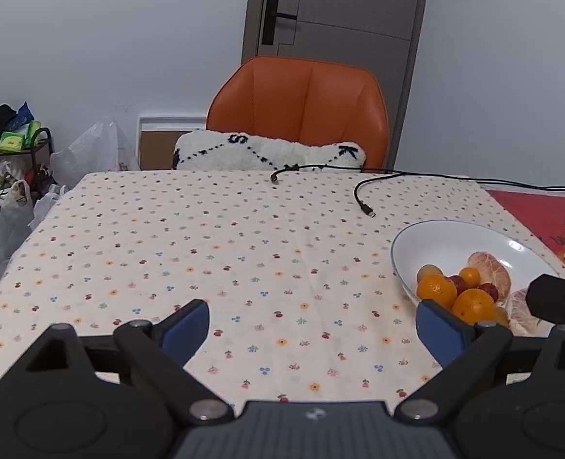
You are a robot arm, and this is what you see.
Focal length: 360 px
**What is the true 3D distance from the spot at (198, 40) to the spot at (311, 211) (mm)? Roughly is fine. Number only.**
1370

**Could you tell me how far apart the spot at (201, 42) and the spot at (275, 258) really are (mm)? Roughly is fine. Number only.**
1459

**Tell me how far into the scene the spot at (201, 42) sits, measured from the camera. (Unit: mm) Roughly is fine. Number only.**
1474

**I'm checking: the spot at (310, 103) further than 400 mm from the camera? True or false?**
true

**depth of the spot at (303, 161)
(Unit: mm) Roughly is fine. Number only.**
854

**Quick check: how far is the spot at (374, 301) from the spot at (310, 103) (mm)? Roughly is fine. Number only.**
718

